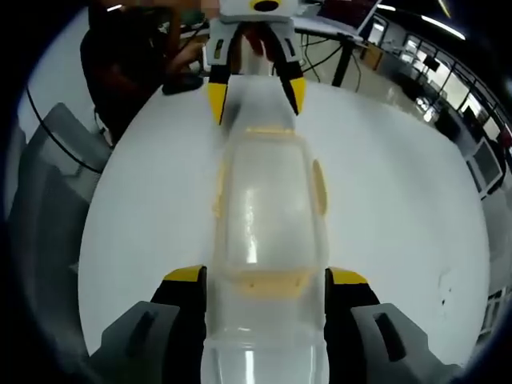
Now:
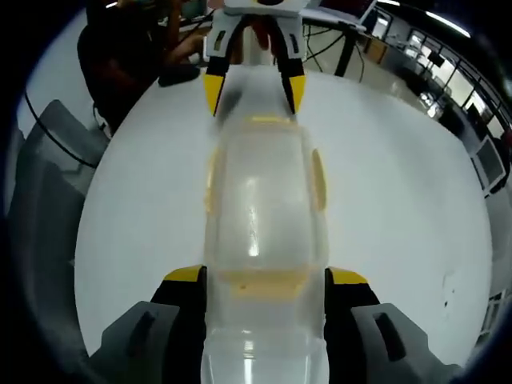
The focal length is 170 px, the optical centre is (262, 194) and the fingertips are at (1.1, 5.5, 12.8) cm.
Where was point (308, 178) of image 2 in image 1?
[309, 185]
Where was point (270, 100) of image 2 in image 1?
[270, 111]
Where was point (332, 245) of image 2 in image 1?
[331, 246]
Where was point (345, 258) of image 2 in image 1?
[344, 259]
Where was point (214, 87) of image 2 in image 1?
[217, 96]
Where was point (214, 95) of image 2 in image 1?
[219, 104]
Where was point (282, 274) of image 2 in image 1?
[284, 274]
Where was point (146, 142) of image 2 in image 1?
[151, 149]
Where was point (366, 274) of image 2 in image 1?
[365, 274]
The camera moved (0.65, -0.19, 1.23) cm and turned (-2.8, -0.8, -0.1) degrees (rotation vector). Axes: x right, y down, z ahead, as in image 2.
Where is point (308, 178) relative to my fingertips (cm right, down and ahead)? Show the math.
Same point in image 1: (309, 185)
Lens distortion: small
Corrected for the turn = (309, 185) rotated by (2.8, 0.8, 0.1) degrees = (312, 177)
Disparity in x = 312 − 308 = 4 px, too small to triangulate
Estimated depth ≈ 17.8 cm
Right of the camera ≈ 4.9 cm
Down from the camera ≈ -1.8 cm
Offset = (right, down, depth) − fingertips = (4.9, -1.8, 17.8) − (1.1, 5.5, 12.8) = (3.8, -7.3, 5.0) cm
Would closing now pinch that exact spot? no
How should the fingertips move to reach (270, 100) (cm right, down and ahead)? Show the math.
Same point in image 1: (270, 111)
Lens distortion: too large to triangulate
Estimated depth ≈ 23.6 cm
Right of the camera ≈ 1.2 cm
Down from the camera ≈ -14.7 cm
Offset = (right, down, depth) − fingertips = (1.2, -14.7, 23.6) − (1.1, 5.5, 12.8) = (0.1, -20.2, 10.8) cm
Would closing now pinch that exact spot? no
